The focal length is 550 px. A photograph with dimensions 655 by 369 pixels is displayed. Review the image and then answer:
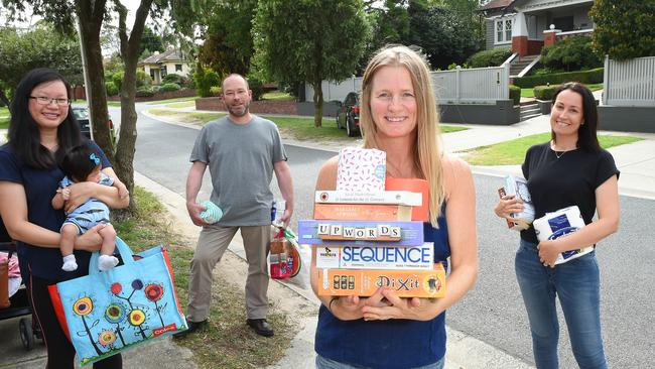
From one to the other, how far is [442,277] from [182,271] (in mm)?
4542

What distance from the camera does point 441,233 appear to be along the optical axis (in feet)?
6.18

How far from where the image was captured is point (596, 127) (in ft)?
10.1

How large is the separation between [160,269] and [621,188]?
8.70m

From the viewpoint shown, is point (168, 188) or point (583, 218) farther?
point (168, 188)

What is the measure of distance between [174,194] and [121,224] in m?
3.23

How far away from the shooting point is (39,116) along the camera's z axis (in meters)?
2.89

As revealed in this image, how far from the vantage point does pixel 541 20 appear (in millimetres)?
34719

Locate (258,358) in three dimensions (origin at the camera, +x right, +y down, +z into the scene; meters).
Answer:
(-0.49, 1.24, 3.95)

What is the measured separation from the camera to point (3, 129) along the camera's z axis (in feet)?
95.6

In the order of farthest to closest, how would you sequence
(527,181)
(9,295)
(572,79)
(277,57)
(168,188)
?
(572,79)
(277,57)
(168,188)
(9,295)
(527,181)

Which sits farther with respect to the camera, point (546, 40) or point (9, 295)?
point (546, 40)

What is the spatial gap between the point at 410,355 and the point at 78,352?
1.72 meters

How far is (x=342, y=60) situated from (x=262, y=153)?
53.1 ft

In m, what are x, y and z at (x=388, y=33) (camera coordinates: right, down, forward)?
(3.60, -8.90, 32.72)

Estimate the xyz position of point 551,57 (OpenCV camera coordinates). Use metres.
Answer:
(11.93, -6.73, 29.47)

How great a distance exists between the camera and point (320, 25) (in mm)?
19469

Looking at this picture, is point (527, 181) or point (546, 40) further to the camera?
point (546, 40)

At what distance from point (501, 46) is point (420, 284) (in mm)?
37920

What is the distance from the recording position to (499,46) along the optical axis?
3681cm

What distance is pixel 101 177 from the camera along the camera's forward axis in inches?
120

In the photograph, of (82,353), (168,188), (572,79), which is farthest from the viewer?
(572,79)

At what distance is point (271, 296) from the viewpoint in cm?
522
